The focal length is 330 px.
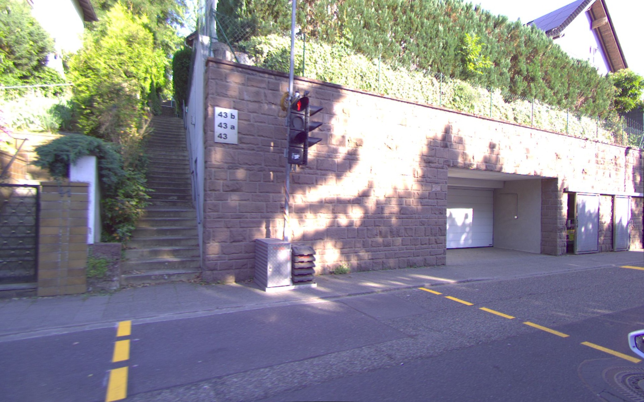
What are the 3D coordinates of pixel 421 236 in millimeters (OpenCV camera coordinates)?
(2392, 781, 8148)

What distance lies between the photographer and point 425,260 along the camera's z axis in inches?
324

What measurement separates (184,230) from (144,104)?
2.52 m

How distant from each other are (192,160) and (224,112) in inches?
129

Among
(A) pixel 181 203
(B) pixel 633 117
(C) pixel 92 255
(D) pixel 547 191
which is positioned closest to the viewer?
(C) pixel 92 255

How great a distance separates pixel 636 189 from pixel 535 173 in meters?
6.64

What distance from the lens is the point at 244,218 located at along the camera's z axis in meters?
6.15

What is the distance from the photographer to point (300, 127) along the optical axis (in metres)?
5.77

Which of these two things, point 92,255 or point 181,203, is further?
point 181,203

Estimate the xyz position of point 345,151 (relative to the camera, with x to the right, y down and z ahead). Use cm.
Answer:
(46, -107, 715)

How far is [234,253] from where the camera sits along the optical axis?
19.9 feet

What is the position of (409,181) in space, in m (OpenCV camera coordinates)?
(2.06, -0.51, 8.00)

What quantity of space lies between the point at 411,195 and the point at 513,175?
5.75 metres

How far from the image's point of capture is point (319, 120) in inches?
269

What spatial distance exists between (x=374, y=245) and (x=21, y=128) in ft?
32.3

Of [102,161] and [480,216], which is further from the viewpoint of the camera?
[480,216]

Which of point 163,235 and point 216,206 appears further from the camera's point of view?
point 163,235

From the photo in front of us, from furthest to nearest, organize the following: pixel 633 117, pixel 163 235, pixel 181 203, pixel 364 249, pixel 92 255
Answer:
pixel 633 117, pixel 181 203, pixel 364 249, pixel 163 235, pixel 92 255

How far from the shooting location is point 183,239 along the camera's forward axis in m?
6.77

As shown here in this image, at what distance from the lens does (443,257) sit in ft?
28.9

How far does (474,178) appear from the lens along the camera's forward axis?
12.0 metres

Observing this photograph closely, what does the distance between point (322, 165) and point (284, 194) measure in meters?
1.25

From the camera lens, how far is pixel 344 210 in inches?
282
